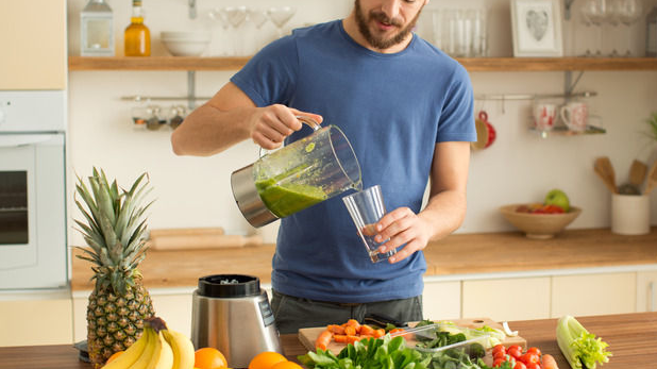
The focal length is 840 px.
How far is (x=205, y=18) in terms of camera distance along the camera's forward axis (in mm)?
3600

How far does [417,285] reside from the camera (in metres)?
2.22

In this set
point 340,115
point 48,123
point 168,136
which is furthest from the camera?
point 168,136

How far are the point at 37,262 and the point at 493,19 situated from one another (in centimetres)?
221

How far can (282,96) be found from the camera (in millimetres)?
2191

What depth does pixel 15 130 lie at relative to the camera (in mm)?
3097

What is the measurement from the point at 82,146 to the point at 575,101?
226 centimetres

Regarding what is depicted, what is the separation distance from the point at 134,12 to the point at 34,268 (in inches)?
42.2

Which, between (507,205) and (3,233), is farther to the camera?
(507,205)

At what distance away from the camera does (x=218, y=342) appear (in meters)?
1.68

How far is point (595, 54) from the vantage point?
3.89 metres

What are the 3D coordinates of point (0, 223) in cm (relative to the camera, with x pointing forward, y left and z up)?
(315, 122, -15)

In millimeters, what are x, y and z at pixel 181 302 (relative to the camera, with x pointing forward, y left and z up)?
(3126, 543, -436)

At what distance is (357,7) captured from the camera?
2.13 m

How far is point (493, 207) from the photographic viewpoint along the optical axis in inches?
156

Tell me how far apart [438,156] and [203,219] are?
1723 mm

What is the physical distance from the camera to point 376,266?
7.09ft

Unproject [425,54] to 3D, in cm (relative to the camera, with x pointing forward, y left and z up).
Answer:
(224, -26, 35)

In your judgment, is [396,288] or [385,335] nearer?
[385,335]

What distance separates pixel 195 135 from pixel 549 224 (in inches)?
83.4

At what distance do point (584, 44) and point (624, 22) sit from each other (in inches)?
8.6

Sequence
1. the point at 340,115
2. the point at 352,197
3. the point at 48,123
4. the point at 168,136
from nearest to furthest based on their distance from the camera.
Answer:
the point at 352,197 < the point at 340,115 < the point at 48,123 < the point at 168,136

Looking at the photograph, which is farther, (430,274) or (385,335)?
(430,274)
